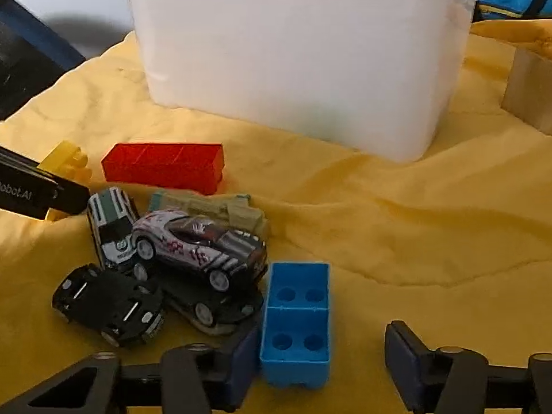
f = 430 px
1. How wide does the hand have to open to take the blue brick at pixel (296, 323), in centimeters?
2.2 cm
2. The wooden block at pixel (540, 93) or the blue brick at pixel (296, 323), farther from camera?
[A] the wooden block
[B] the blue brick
[A] the wooden block
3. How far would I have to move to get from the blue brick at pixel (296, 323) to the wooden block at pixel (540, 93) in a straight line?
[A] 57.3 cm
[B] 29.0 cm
[B] 29.0 cm
